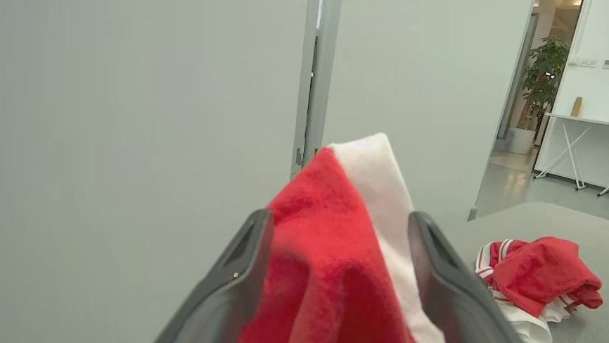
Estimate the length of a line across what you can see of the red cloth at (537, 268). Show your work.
Actual span: about 10.1 cm
Edge pixels: (536, 240), (541, 311)
Apparent span = sqrt((541 - 536)^2 + (311 - 240)^2) = 71 px
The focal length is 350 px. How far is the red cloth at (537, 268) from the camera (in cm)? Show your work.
Distance from the camera = focal length * actual span / apparent span = 350 * 10.1 / 71 = 49.8 cm
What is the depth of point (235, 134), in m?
0.641
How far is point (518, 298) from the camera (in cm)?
48.2
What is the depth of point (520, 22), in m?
1.231
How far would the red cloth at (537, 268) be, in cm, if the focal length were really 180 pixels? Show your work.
Distance from the camera = focal length * actual span / apparent span = 180 * 10.1 / 71 = 25.6 cm
